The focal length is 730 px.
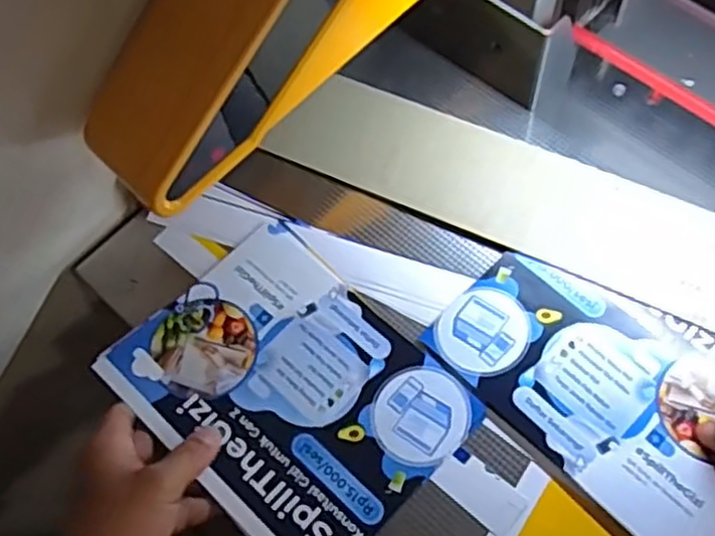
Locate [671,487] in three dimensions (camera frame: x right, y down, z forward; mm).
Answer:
(193, 135, 442)

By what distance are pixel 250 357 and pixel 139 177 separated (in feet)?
0.473

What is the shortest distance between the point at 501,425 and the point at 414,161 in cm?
21.0

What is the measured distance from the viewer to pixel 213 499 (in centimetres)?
46.0

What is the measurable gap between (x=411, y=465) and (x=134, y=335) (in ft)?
0.687

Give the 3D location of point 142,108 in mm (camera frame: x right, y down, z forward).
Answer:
(-132, -98, 449)

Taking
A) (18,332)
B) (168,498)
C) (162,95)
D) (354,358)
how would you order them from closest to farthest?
1. (168,498)
2. (162,95)
3. (354,358)
4. (18,332)

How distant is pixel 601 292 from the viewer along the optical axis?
501 millimetres

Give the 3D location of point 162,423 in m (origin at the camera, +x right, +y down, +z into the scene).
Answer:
(-0.127, 0.102, 0.477)

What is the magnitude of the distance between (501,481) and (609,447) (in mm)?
72

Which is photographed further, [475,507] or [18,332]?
[18,332]

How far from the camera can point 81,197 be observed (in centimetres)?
53.1

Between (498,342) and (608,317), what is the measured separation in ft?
0.257

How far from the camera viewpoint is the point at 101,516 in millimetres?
383

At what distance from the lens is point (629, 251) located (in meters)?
0.516

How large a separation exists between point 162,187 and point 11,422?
0.944 feet

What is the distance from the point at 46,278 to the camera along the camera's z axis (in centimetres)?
54.4

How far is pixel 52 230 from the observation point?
52.4cm

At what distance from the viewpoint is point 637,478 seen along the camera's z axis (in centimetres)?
44.6

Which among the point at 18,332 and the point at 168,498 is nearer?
the point at 168,498

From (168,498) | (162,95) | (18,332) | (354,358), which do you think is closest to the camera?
(168,498)

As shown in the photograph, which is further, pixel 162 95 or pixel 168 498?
pixel 162 95

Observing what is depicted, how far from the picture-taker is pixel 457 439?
1.540 feet
